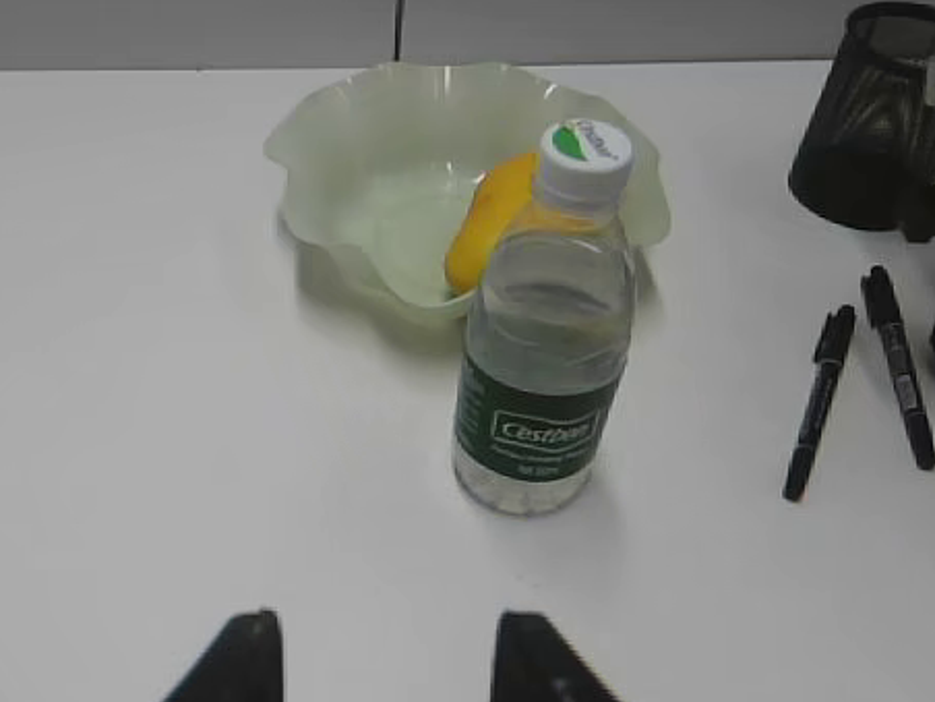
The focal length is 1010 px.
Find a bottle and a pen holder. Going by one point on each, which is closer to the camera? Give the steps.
Bottle: pixel (553, 305), depth ≈ 36.2 cm
Pen holder: pixel (873, 141), depth ≈ 56.8 cm
Comparison: 36.2 < 56.8
Closer: bottle
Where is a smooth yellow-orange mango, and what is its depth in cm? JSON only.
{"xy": [501, 193], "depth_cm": 52.5}
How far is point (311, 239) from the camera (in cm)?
49.9
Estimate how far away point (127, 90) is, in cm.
66.9
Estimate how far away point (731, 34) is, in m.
0.725
